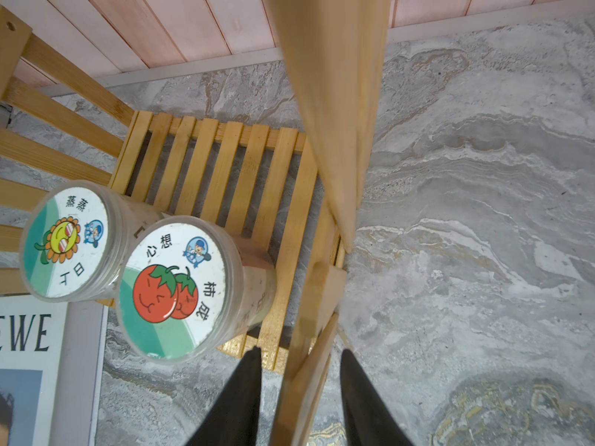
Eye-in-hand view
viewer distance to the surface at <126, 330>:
15 centimeters.
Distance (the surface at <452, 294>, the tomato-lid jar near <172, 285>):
22 centimeters.
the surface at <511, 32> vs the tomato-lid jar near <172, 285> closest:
The tomato-lid jar near <172, 285>.
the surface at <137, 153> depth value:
29 centimeters.
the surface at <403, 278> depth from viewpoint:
23 centimeters.
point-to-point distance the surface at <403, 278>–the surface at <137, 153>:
31 centimeters.
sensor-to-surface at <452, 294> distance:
21 centimeters.
